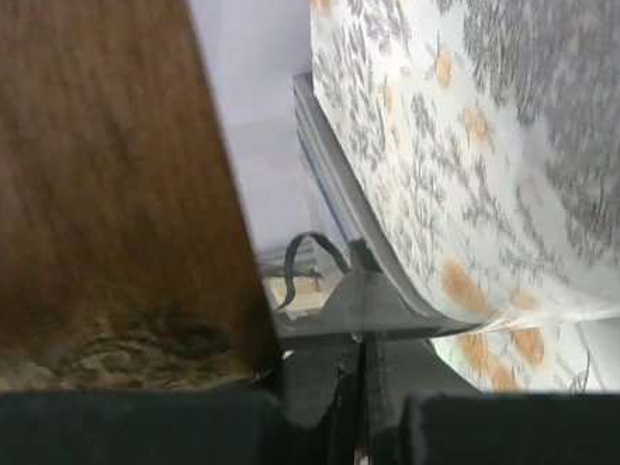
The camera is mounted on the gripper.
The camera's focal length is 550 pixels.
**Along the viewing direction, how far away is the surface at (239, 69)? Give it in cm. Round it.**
Approx. 51 cm.

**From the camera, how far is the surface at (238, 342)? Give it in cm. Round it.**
Approx. 9 cm.

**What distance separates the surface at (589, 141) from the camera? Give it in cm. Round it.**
Approx. 11 cm.

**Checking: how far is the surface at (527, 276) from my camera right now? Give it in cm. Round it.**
Approx. 16 cm.

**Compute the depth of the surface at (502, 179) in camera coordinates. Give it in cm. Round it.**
Approx. 16 cm.

